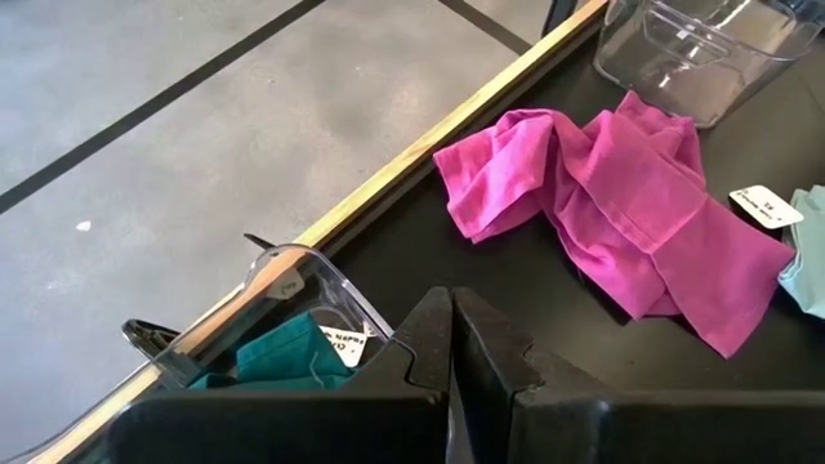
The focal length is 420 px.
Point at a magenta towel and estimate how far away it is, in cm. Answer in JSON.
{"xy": [677, 259], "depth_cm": 34.0}
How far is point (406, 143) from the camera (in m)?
1.47
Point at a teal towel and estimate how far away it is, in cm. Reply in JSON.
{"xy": [803, 275], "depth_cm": 33.7}
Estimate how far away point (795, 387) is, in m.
0.33
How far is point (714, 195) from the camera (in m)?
0.40
